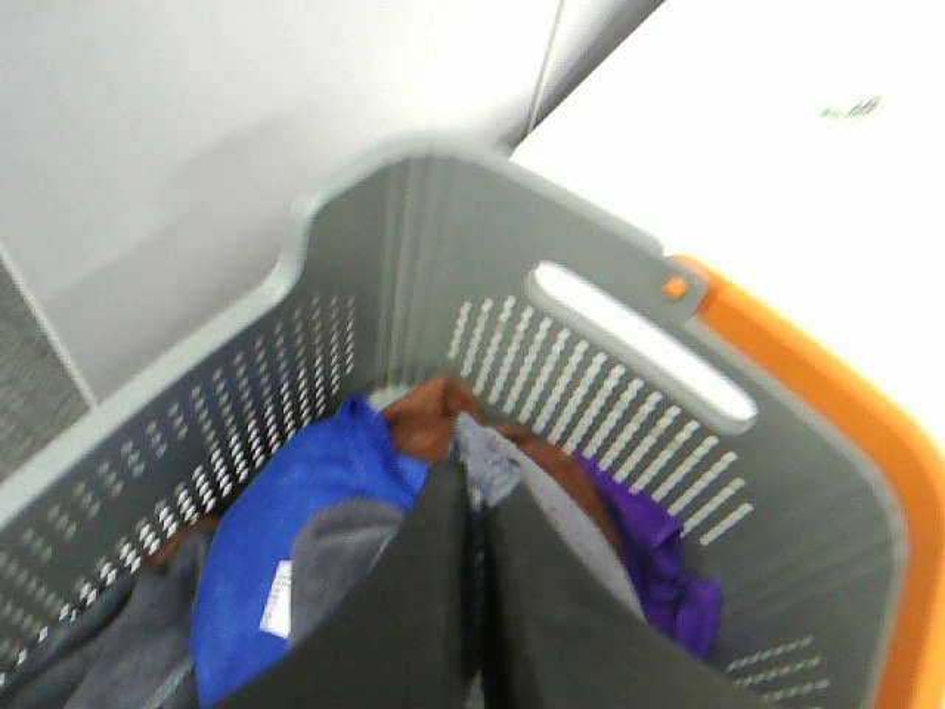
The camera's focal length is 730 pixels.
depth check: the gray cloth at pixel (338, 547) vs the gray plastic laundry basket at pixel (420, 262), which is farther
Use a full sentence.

Of the pair the gray cloth at pixel (338, 547) and the gray plastic laundry basket at pixel (420, 262), the one farther out is the gray plastic laundry basket.

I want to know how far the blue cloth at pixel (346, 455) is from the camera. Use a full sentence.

The z-distance from the camera to the blue cloth at pixel (346, 455) is 337mm.

